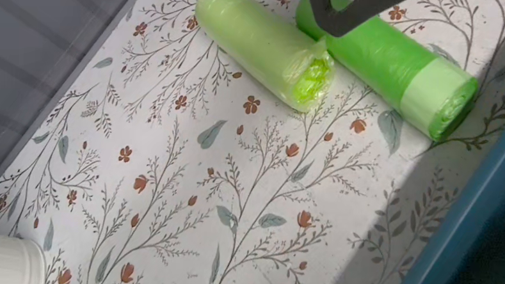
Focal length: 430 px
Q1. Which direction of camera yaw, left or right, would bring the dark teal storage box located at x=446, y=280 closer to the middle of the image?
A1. right

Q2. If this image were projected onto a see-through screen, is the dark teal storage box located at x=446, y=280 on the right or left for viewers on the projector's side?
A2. right

